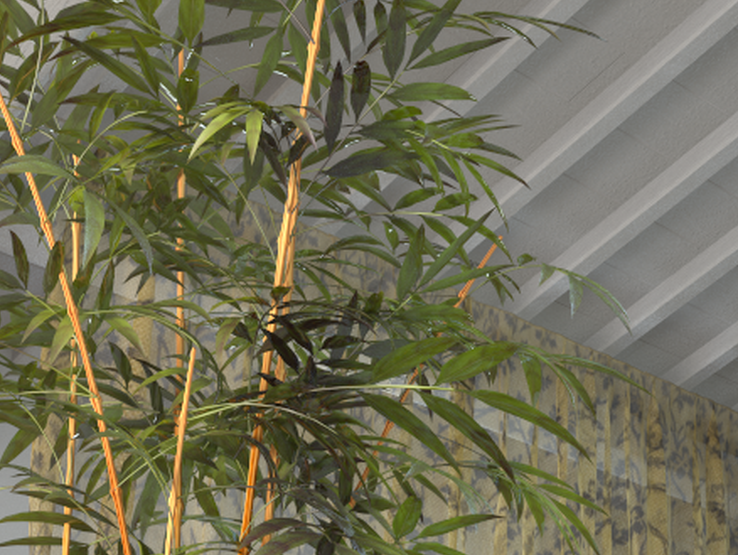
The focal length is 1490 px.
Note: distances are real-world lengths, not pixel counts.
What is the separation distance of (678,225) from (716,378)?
946 mm

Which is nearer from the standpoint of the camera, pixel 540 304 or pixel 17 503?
pixel 17 503

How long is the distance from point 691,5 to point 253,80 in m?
1.16

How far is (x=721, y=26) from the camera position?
13.1 ft

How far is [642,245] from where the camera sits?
15.6ft

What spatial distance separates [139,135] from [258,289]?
156 cm

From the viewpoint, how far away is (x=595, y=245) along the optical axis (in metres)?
4.60

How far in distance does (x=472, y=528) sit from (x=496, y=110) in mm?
5529

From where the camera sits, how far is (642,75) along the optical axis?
4090 mm

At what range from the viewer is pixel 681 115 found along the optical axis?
4335 mm

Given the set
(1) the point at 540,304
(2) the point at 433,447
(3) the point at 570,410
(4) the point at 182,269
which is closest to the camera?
(2) the point at 433,447

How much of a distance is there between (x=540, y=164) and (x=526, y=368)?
1717mm

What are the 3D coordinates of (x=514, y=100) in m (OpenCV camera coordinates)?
(0.39, -0.48, 4.11)

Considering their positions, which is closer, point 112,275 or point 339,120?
point 112,275

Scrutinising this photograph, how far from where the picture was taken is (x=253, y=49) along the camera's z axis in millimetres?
3721

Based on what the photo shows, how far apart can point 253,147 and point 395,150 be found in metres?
0.32

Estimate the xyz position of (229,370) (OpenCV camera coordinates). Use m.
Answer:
(-0.85, 0.57, 9.09)

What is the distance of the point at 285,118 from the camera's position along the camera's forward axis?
3.93 meters

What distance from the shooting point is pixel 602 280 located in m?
4.84

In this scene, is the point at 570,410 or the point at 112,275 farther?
the point at 570,410

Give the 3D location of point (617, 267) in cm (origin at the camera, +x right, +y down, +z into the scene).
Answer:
(77, -3, 481)

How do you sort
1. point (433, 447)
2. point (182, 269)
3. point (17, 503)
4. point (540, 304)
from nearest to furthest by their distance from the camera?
point (433, 447)
point (182, 269)
point (17, 503)
point (540, 304)

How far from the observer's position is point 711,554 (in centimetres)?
1336
